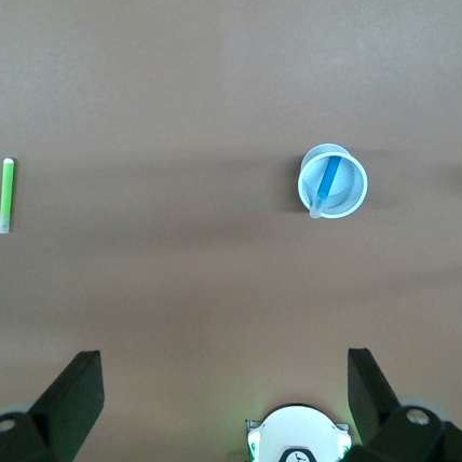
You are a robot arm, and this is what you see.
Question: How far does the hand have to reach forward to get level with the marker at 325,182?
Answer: 16.9 in

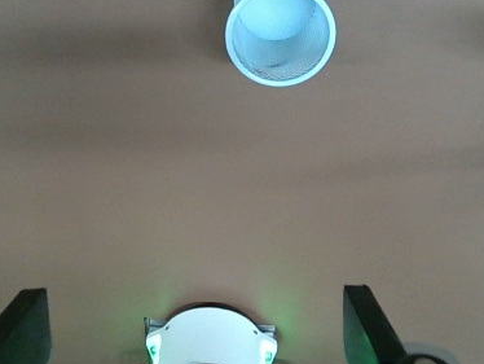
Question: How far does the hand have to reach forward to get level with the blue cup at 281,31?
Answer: 13.8 in

